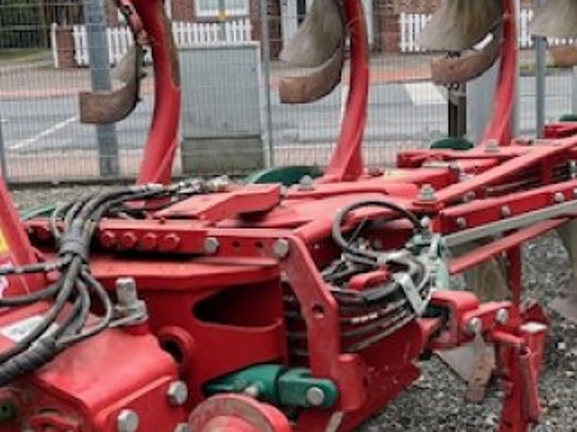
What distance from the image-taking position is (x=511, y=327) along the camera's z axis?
2609mm

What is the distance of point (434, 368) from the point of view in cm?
507

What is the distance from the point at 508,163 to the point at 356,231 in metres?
1.42

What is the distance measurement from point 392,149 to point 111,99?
7.39m

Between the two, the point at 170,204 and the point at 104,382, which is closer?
the point at 104,382

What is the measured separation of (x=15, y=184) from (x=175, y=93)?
7.34 meters

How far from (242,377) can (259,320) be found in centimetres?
16

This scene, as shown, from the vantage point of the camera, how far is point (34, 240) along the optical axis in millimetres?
3037

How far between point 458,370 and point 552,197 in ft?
2.96

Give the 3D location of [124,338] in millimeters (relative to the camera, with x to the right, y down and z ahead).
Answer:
(-358, 267, 2521)

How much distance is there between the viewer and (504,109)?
5.24 metres

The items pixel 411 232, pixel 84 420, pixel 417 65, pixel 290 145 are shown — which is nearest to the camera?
pixel 84 420

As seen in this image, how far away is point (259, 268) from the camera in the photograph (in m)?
2.65

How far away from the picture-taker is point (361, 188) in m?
3.69

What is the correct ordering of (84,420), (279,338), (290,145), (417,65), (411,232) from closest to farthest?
(84,420) → (279,338) → (411,232) → (417,65) → (290,145)

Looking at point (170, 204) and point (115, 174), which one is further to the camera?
point (115, 174)

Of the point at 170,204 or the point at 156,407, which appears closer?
the point at 156,407

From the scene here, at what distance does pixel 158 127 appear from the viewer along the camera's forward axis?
136 inches

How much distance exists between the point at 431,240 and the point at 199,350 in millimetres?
680

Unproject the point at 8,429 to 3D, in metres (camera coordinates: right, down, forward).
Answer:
(-0.57, 0.44, 2.36)

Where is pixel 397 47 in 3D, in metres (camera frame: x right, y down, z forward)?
(0.90, -1.39, 9.59)

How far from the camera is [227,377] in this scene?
8.76ft

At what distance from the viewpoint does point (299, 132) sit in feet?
36.3
